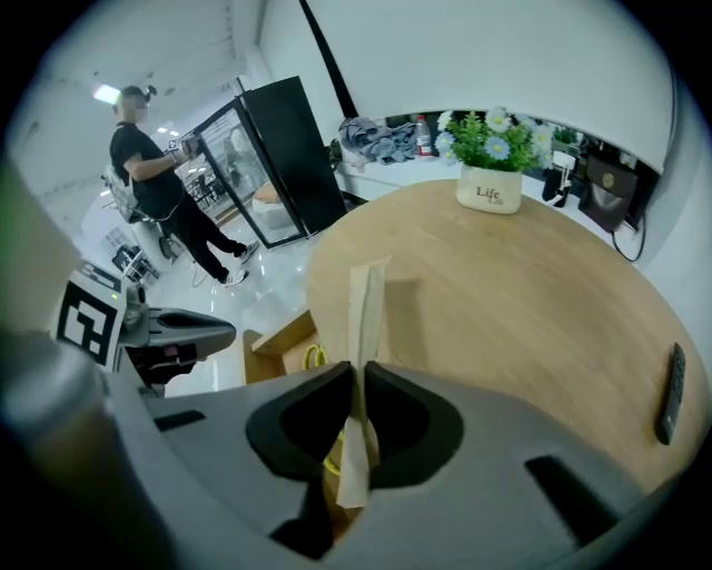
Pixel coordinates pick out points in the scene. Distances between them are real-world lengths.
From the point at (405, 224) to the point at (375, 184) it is 873 mm.
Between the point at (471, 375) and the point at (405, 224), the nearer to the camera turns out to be the point at (471, 375).
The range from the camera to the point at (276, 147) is 804 mm.
